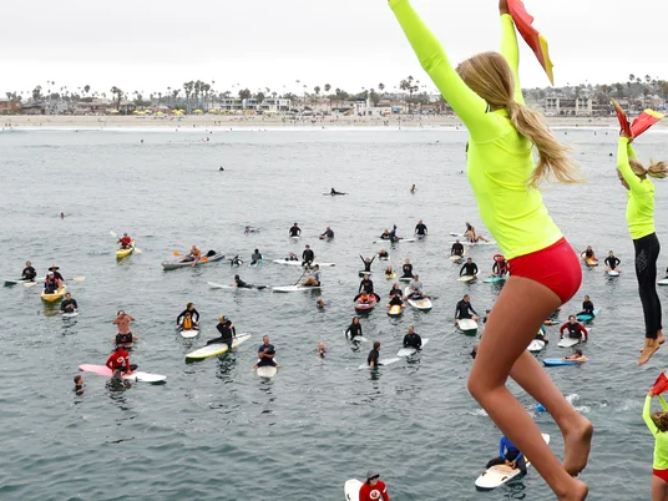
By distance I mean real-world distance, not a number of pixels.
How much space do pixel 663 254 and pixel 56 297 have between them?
38.4 m

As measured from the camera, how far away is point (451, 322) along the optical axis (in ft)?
114

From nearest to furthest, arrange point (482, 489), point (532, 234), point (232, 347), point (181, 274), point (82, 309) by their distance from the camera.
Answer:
point (532, 234) → point (482, 489) → point (232, 347) → point (82, 309) → point (181, 274)

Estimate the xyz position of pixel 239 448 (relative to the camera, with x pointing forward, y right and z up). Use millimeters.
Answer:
(22037, -2734, -5739)

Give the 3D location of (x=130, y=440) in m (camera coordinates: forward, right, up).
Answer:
(22.61, -6.08, -5.67)

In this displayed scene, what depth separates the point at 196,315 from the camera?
1313 inches

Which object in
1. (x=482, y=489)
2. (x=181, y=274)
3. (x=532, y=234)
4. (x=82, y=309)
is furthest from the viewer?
(x=181, y=274)

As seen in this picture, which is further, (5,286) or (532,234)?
(5,286)

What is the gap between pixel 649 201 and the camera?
7.27 m

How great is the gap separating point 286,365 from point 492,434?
30.1 feet

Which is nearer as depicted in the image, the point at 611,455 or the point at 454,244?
the point at 611,455

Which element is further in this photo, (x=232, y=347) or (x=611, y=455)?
(x=232, y=347)

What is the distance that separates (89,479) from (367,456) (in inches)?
298

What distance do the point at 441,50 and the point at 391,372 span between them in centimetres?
2514

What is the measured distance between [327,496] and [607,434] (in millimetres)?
8959

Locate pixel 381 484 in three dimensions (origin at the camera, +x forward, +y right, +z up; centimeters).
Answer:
(1721, 109, -530)

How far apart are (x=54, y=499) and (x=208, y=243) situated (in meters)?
37.2

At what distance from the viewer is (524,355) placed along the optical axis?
4480 mm

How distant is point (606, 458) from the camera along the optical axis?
21.1m

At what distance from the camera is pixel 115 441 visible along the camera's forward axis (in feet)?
73.9

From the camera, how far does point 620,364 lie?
94.0 ft

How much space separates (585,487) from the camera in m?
4.25

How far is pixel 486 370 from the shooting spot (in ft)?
13.6
